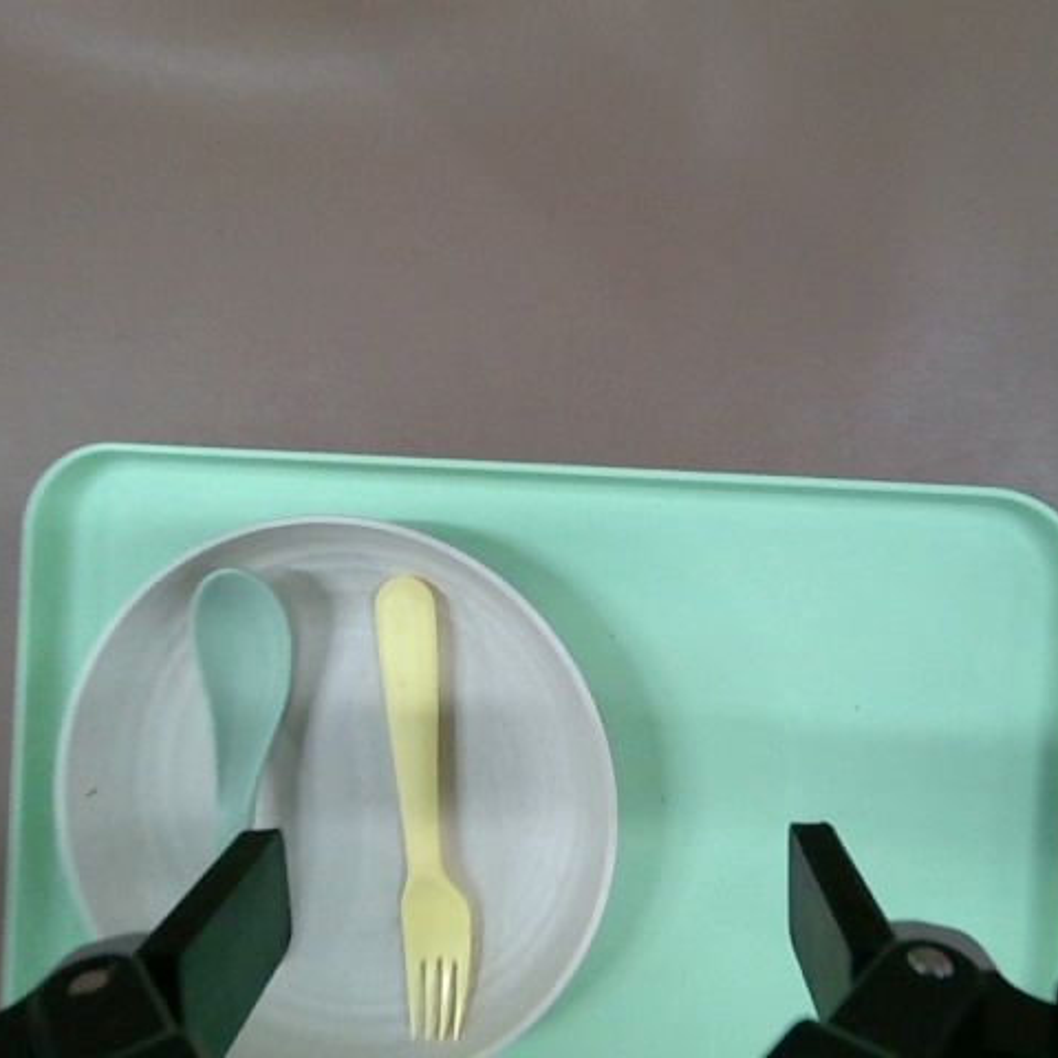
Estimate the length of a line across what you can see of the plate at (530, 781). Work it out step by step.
Actual size ≈ 19.6 cm
Opposite edges: (56, 787), (613, 787)
Size in the image = 613 - 56 = 557 px
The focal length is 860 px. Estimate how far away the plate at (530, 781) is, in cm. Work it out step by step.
Distance from the camera = focal length * actual size / size in the image = 860 * 19.6 / 557 = 30.3 cm
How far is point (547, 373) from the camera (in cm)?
30.5
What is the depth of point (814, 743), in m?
0.29
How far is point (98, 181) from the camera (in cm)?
32.3
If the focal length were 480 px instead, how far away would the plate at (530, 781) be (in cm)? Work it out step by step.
Distance from the camera = focal length * actual size / size in the image = 480 * 19.6 / 557 = 16.9 cm
